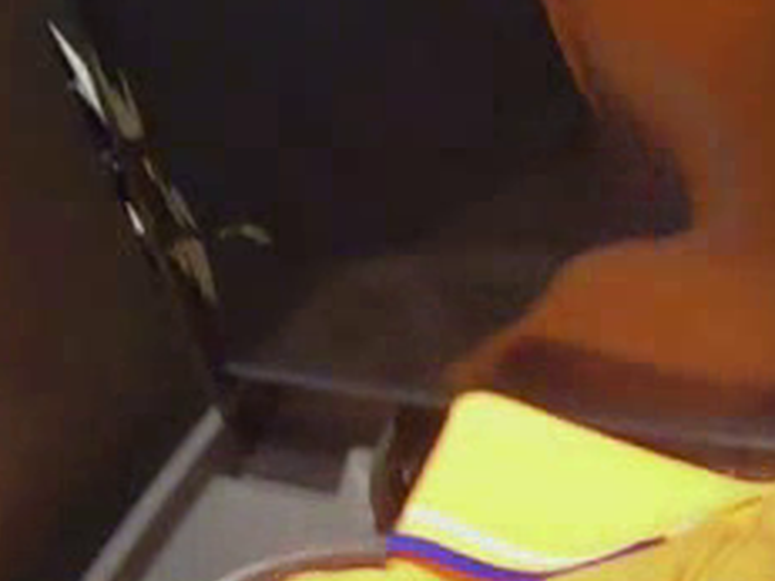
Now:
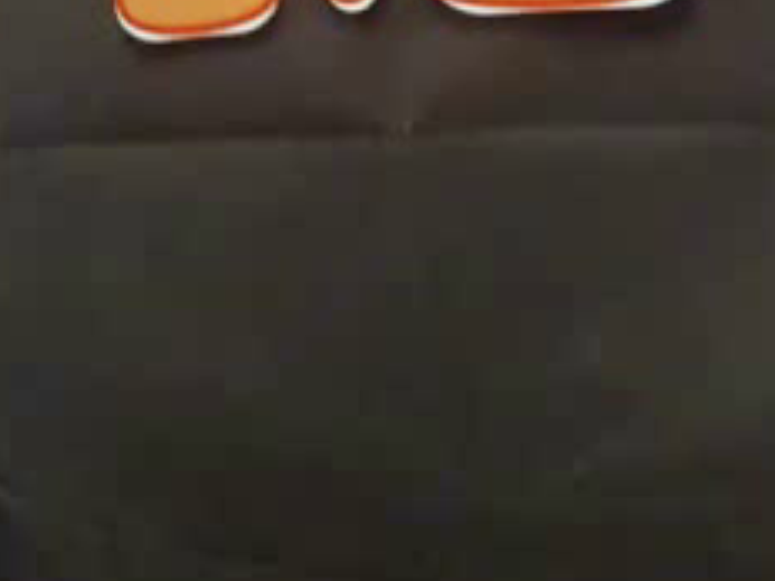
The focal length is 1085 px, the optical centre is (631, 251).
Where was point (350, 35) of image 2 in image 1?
out of view
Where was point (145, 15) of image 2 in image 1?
out of view
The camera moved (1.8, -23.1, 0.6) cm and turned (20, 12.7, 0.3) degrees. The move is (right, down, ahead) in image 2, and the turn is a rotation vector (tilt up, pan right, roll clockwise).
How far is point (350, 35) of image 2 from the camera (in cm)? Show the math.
Same point in image 1: out of view, so can't triangulate
Depth by eye: about 61.9 cm
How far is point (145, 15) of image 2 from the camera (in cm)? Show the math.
Same point in image 1: out of view, so can't triangulate
Depth by eye: about 63.2 cm
